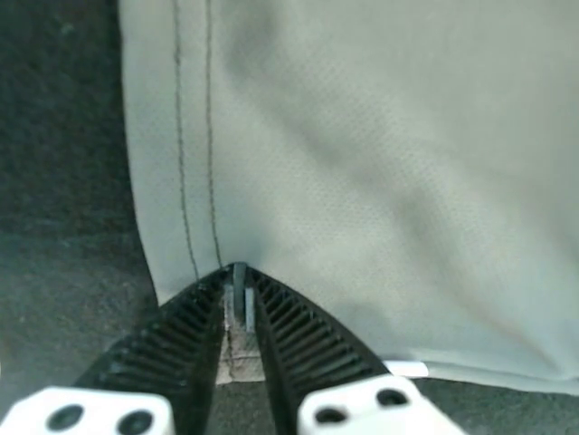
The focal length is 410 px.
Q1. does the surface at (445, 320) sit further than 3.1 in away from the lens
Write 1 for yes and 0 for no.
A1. 1

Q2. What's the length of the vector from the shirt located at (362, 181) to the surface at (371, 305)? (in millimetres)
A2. Best guess: 53 mm.

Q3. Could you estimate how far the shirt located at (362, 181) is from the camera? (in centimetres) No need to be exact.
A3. The camera is 15 cm from the shirt located at (362, 181).

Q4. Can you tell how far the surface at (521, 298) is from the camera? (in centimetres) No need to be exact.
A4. Looks like 17 cm.

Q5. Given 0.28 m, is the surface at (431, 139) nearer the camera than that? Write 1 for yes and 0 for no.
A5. 1

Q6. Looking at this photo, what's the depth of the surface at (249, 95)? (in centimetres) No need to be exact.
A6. It's 13 cm away.

